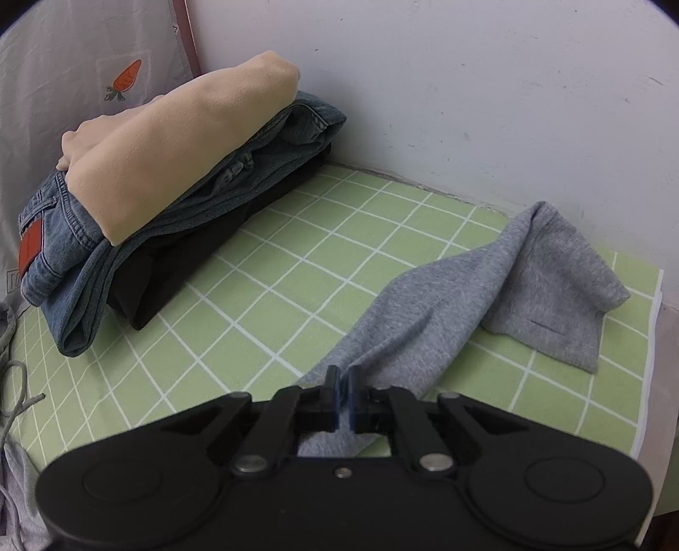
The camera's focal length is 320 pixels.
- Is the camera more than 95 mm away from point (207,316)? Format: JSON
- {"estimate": true}
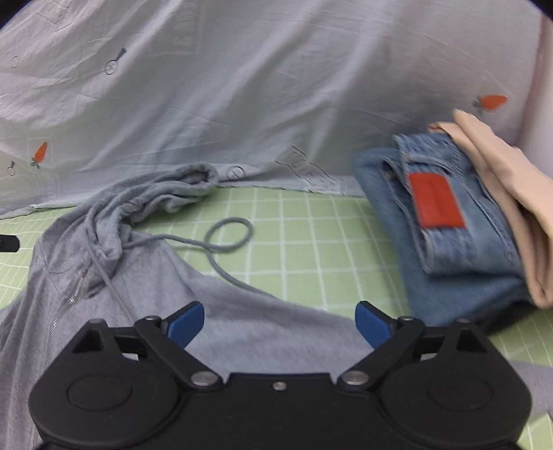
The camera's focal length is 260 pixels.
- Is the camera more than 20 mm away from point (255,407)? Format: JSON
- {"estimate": true}
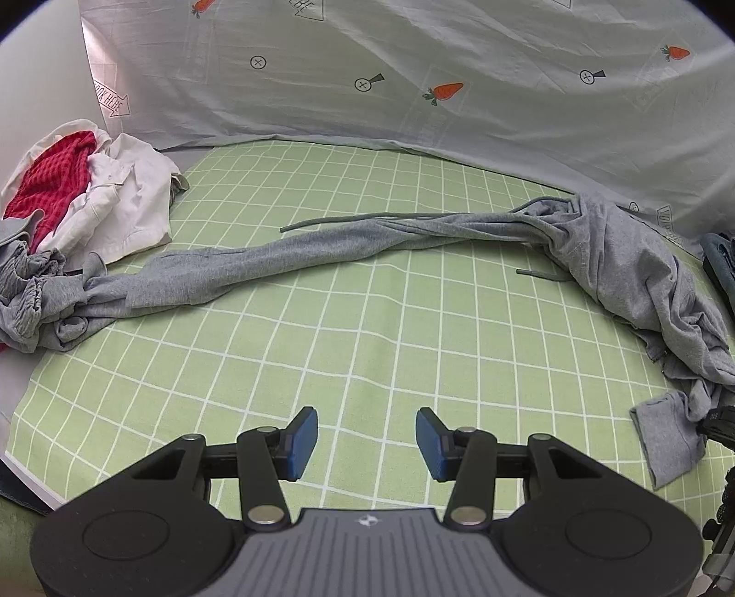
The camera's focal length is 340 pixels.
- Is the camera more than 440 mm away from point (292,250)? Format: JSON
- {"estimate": false}
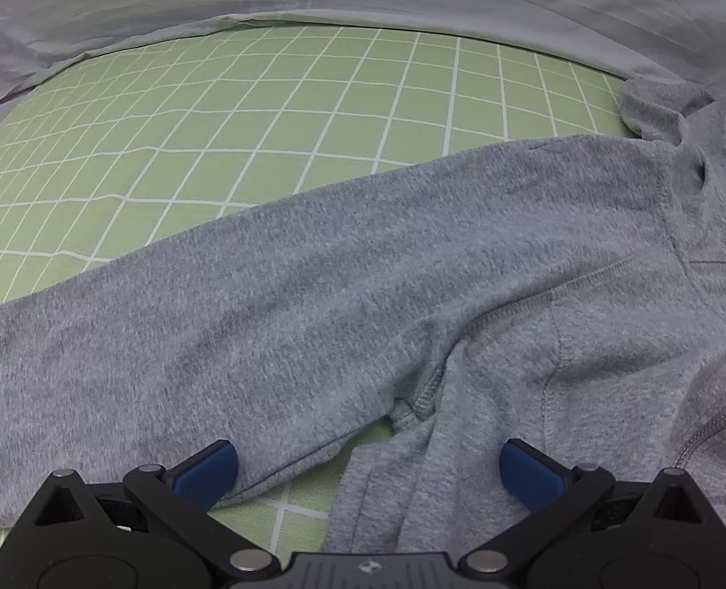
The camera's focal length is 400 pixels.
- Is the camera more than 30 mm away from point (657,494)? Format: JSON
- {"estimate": true}
